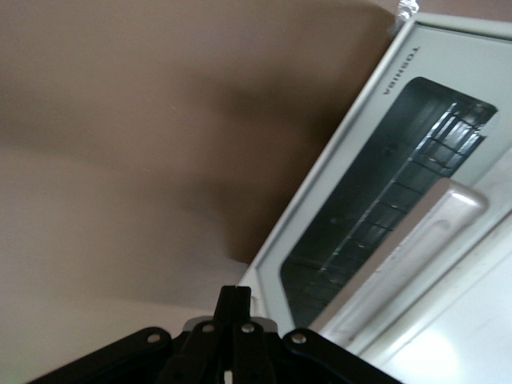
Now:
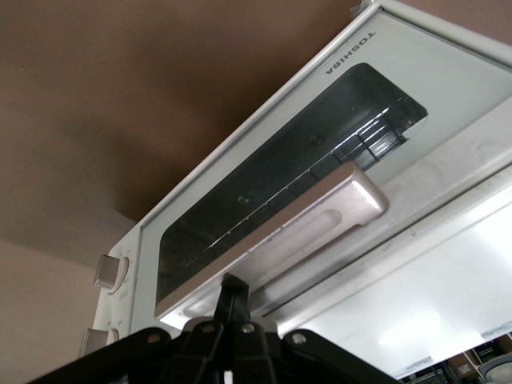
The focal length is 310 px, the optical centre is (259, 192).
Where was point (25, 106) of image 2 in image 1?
[151, 197]
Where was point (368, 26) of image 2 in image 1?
[410, 42]
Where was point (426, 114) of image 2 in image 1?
[496, 111]
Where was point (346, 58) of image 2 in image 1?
[398, 76]
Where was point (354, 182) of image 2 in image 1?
[453, 194]
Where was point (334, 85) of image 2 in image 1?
[395, 103]
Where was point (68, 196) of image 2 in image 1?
[191, 257]
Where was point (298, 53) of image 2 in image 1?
[350, 82]
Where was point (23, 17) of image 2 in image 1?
[142, 135]
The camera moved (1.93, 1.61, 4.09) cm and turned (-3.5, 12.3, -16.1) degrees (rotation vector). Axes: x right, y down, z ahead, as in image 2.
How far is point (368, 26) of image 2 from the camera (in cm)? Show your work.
Match in image 1: (410, 42)
Lens distortion: small
Corrected for the turn = (410, 42) rotated by (3.5, -12.3, 16.1) degrees = (373, 69)
Shift in y = 69 - 26 = 43 px
Pixels from centre = 69 - 192 = -123 px
Depth = (focal length × move down - pixels from centre × move ahead) / shift = (310 × 1.61 - (-123) × 4.09) / 43 = (499.1 - (-503.07)) / 43 = 1002.17 / 43 = 23.3 cm
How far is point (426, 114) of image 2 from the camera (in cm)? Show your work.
Match in image 1: (496, 111)
Lens distortion: small
Corrected for the turn = (496, 111) rotated by (3.5, -12.3, 16.1) degrees = (420, 155)
Shift in y = 155 - 114 = 41 px
Pixels from centre = 155 - 192 = -37 px
Depth = (focal length × move down - pixels from centre × move ahead) / shift = (310 × 1.61 - (-37) × 4.09) / 41 = (499.1 - (-151.33)) / 41 = 650.43 / 41 = 15.9 cm
